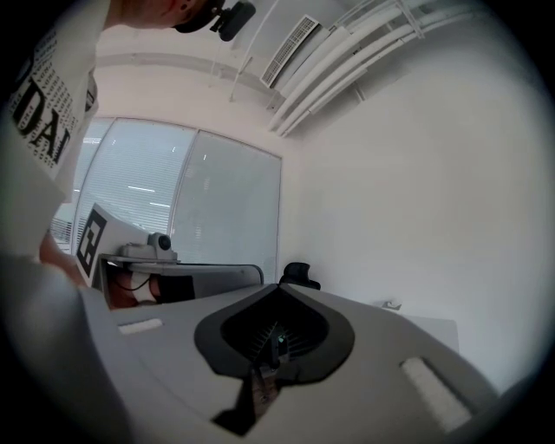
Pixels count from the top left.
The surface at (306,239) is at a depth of 4.7 feet.
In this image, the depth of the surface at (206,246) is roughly 3.5 feet.
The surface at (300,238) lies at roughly 5.1 feet from the camera.
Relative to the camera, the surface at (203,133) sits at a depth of 3.8 feet.
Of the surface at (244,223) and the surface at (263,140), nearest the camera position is the surface at (244,223).
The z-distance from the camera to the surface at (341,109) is 3.7 feet.
